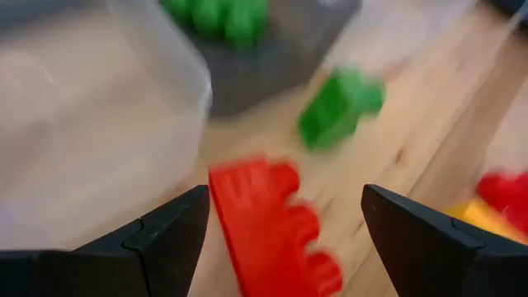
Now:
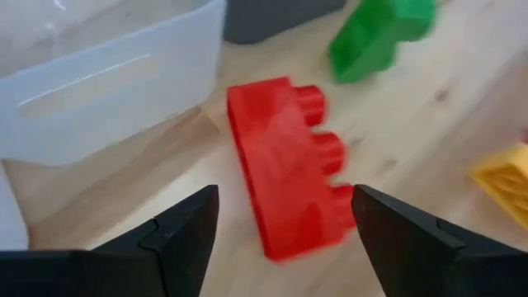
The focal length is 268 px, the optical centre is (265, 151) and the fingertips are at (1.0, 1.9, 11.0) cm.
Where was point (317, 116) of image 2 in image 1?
[291, 190]
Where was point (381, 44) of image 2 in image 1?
[343, 124]
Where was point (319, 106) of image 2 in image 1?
[292, 180]
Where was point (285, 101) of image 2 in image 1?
[260, 179]
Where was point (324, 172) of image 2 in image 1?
[300, 243]
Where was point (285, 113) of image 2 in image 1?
[261, 190]
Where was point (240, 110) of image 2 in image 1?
[221, 188]
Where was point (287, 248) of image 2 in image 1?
out of view
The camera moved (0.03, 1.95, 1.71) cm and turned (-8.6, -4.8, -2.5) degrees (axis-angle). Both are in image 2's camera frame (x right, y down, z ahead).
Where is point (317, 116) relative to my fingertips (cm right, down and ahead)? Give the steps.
In image 1: (291, 190)
Lens distortion: small
Without the rotation = (291, 190) rotated by (8.6, 4.8, 2.5) degrees = (313, 151)
Parallax in y = 151 − 116 = 35 px
Pixels from centre = 151 − 151 = 0 px
Depth = (focal length × move down − pixels from centre × move ahead) / parallax = (268 × 1.95 − 0 × 1.71) / 35 = (522.6 − 0) / 35 = 522.6 / 35 = 14.9 cm
Right of the camera = (x − centre x) × depth / focal length = (317 − 265) × 14.9 / 268 = 2.9 cm
Down from the camera = (y − centre y) × depth / focal length = (116 − 151) × 14.9 / 268 = -1.9 cm
From the fingertips = (right, down, depth) − fingertips = (2.9, -1.9, 14.9) − (1.0, 1.9, 11.0) = (1.9, -3.8, 3.9) cm
Between the fingers? no
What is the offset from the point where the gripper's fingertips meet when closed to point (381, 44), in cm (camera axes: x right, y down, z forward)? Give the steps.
In image 1: (343, 124)
Lens distortion: small
Without the rotation = (343, 124) rotated by (8.6, 4.8, 2.5) degrees = (373, 85)
Parallax in y = 85 − 44 = 41 px
Pixels from centre = 85 − 151 = -66 px
Depth = (focal length × move down − pixels from centre × move ahead) / parallax = (268 × 1.95 − (-66) × 1.71) / 41 = (522.6 − (-112.86)) / 41 = 635.46 / 41 = 15.5 cm
Right of the camera = (x − centre x) × depth / focal length = (381 − 265) × 15.5 / 268 = 6.7 cm
Down from the camera = (y − centre y) × depth / focal length = (44 − 151) × 15.5 / 268 = -6.2 cm
From the fingertips = (right, down, depth) − fingertips = (6.7, -6.2, 15.5) − (1.0, 1.9, 11.0) = (5.7, -8.1, 4.5) cm
Between the fingers? no
